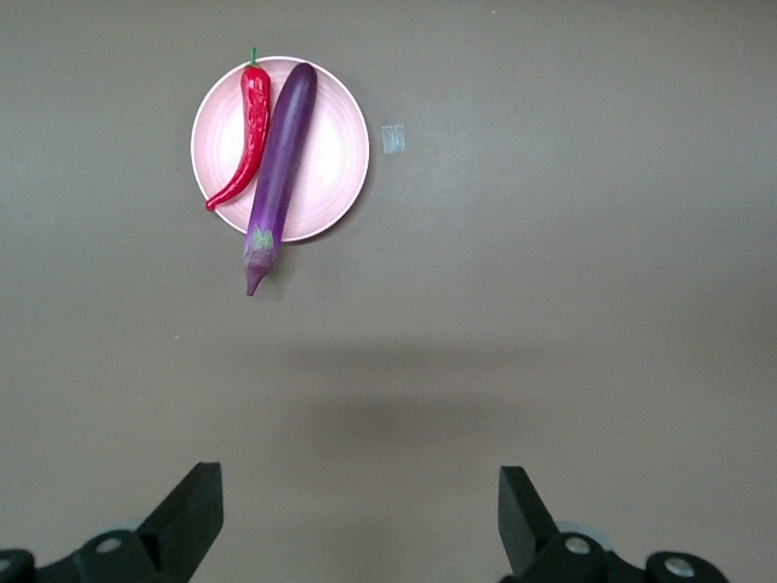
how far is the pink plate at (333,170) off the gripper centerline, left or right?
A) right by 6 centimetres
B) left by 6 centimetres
B
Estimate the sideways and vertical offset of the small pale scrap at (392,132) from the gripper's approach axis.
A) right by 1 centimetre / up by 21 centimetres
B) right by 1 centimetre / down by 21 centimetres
A
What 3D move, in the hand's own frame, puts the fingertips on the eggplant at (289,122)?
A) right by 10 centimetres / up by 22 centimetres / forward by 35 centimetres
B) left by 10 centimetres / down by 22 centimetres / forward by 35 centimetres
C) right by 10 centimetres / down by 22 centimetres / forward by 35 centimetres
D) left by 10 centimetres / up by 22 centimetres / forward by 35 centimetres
D
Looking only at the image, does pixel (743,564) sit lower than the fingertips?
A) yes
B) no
A
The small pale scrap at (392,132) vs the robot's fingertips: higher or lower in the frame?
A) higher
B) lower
A
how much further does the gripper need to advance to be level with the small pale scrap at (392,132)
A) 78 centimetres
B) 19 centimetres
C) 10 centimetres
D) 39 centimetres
D
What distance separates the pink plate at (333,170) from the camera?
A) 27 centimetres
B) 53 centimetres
B
